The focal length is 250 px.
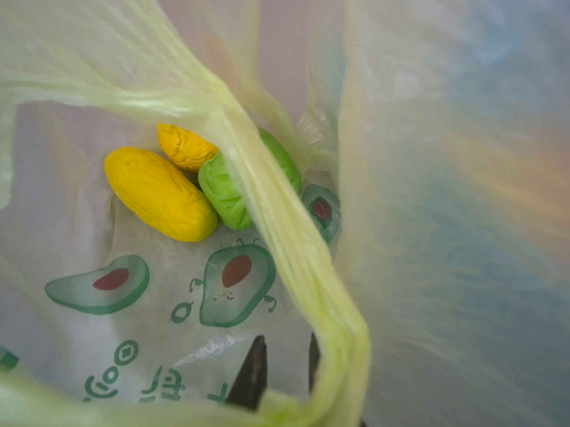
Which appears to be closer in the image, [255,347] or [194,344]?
[255,347]

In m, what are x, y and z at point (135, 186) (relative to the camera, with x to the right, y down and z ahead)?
(-0.118, -0.020, 0.195)

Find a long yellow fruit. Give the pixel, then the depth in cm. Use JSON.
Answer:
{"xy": [161, 195], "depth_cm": 19.4}

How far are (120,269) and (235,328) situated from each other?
10.9 centimetres

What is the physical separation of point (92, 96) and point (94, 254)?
0.194 m

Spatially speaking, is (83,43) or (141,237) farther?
(141,237)

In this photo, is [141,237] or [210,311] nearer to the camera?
[210,311]

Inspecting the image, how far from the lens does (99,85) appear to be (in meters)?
0.066

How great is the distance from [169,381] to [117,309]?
6.7cm

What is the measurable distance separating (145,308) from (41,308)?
81 millimetres

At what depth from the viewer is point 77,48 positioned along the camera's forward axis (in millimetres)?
61

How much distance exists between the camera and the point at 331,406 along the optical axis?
0.063 metres

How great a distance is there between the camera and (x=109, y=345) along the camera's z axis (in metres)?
0.181

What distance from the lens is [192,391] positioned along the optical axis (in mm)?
168

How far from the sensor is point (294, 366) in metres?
0.173

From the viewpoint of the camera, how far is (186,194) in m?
0.196

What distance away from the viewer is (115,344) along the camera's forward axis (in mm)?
182

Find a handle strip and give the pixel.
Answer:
(298, 237)

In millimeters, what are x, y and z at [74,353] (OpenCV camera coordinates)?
(-151, 94, 179)
